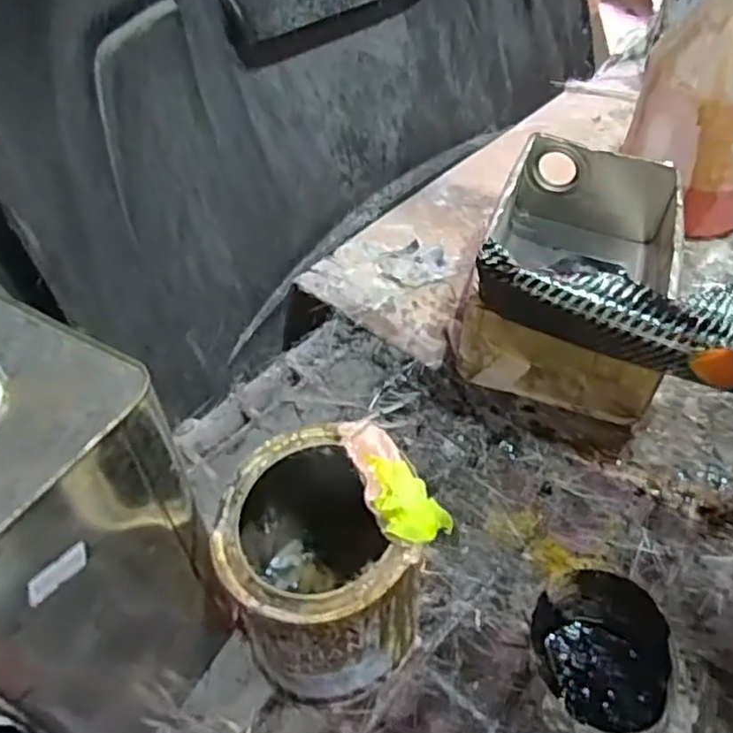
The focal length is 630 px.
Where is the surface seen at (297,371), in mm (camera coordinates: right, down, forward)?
(-58, 1, 581)

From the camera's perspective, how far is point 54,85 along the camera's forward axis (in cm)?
98.6

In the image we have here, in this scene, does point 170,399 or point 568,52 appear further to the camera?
point 568,52

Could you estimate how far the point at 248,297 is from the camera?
4.571 ft

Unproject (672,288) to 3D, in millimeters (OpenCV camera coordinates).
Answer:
(243, -61, 468)

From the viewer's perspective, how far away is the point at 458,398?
1.806 ft

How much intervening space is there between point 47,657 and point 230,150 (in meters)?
1.152

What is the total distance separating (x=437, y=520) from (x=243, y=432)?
262mm

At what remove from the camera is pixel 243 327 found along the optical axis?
1.413m

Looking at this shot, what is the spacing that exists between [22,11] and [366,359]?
0.769 meters

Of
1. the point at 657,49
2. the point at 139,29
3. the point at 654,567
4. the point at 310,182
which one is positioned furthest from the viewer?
the point at 310,182

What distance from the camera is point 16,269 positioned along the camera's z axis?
1148mm

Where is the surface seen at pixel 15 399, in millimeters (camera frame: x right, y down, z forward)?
(-132, 10, 270)

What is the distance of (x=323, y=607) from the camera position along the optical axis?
31.8 centimetres

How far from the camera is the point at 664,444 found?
0.495 metres

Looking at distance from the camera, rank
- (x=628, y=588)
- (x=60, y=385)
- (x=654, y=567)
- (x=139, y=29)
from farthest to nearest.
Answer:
(x=139, y=29) > (x=654, y=567) > (x=628, y=588) > (x=60, y=385)

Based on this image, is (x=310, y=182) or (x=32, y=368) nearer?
(x=32, y=368)

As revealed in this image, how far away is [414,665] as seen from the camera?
1.390 ft

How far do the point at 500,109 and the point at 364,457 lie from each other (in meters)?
1.693

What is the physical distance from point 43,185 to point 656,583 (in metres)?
0.981

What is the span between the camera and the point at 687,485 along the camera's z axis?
1.547ft

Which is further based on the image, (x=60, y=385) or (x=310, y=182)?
(x=310, y=182)

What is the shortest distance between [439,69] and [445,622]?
5.132 feet
